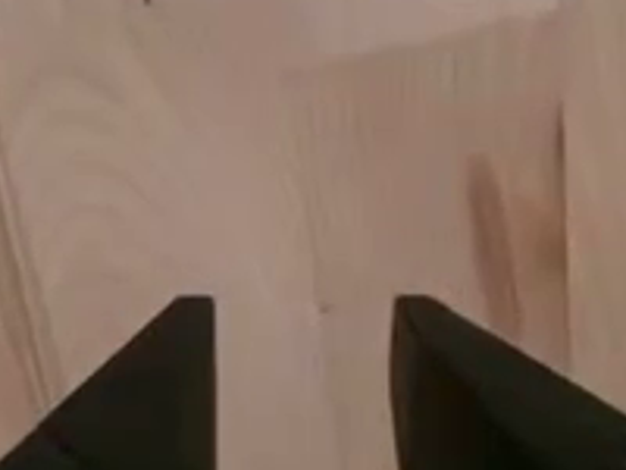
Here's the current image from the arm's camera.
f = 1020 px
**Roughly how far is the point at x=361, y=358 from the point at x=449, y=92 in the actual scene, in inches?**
2.0 inches.

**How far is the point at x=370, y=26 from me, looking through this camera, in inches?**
6.3 inches.

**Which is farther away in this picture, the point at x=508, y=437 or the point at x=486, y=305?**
The point at x=486, y=305.

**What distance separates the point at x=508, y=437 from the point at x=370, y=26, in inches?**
3.6 inches.

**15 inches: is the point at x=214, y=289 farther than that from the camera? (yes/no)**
No.

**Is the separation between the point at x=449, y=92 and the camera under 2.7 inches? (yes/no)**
No.

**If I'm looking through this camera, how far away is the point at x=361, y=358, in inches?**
7.2 inches.

